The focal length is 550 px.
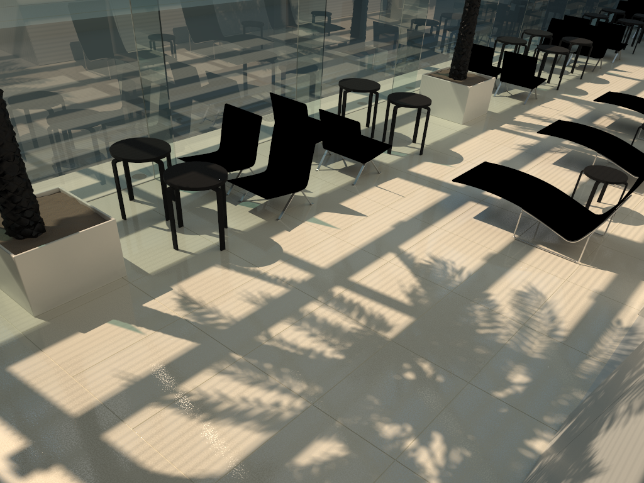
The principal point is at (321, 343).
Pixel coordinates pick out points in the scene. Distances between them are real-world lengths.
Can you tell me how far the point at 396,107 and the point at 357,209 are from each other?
7.26ft

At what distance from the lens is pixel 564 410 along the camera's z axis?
4576 millimetres

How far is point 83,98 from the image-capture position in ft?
20.4

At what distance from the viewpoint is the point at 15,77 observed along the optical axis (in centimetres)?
560

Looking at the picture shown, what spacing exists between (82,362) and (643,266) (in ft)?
20.3

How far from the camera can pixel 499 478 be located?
13.1ft

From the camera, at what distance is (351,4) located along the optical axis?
8870 millimetres

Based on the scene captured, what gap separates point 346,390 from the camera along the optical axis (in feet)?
15.1

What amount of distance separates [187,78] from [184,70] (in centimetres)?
10

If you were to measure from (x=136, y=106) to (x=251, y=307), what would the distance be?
333 centimetres

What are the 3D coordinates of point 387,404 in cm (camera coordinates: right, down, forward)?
(54, 50, 451)

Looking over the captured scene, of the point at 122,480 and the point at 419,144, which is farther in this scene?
the point at 419,144

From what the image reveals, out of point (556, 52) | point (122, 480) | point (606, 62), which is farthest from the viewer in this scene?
point (606, 62)

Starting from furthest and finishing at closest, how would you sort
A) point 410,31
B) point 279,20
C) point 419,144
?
point 410,31 → point 419,144 → point 279,20

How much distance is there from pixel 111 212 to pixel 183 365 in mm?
2995

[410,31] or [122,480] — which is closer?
[122,480]

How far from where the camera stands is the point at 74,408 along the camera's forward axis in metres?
4.27

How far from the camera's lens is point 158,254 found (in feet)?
19.8

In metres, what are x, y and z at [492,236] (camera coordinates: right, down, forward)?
(2.12, -1.33, 6.82)

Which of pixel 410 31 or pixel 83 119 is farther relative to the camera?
pixel 410 31

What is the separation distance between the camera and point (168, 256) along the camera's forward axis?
6.01 meters

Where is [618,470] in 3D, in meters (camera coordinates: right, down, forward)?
(1.06, 0.45, 1.96)

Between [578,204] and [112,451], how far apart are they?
20.4 ft
